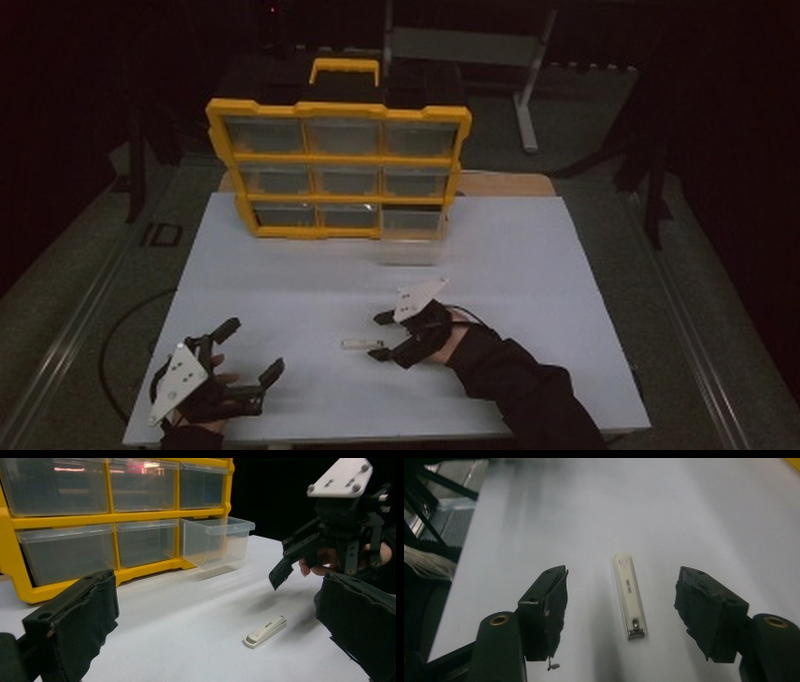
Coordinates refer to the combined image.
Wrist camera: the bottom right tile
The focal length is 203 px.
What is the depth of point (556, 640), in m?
0.08
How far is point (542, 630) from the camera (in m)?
0.07
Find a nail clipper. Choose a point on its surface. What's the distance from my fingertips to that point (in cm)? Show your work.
Where the fingertips would meet: at (617, 585), depth ~ 11.2 cm
Nail clipper: at (629, 598), depth ~ 14.7 cm
Forward = object depth - fingertip depth = 14.7 - 11.2 = 3.5 cm
Right of the fingertips ~ 1.1 cm
Down from the fingertips ~ 1.2 cm
Total distance = sqrt(forward**2 + right**2 + down**2) = sqrt(3.5**2 + 1.1**2 + 1.2**2) = 3.9 cm
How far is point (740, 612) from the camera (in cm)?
6.7
